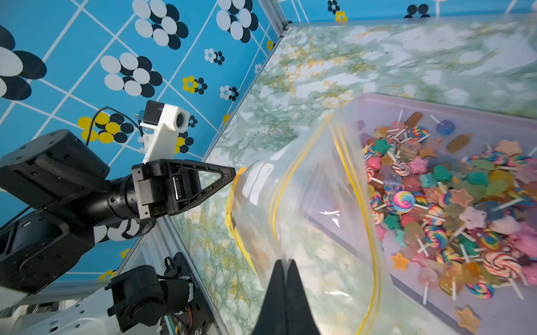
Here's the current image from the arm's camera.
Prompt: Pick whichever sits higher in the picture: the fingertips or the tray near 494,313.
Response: In the picture, the fingertips appear higher than the tray near 494,313.

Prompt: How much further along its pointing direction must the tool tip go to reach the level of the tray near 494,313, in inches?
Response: 2.3 inches forward.

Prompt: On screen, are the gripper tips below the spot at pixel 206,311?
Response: No.

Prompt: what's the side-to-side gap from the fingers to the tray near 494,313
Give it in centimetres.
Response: 24.3 centimetres to the right to line up with the tray near 494,313.

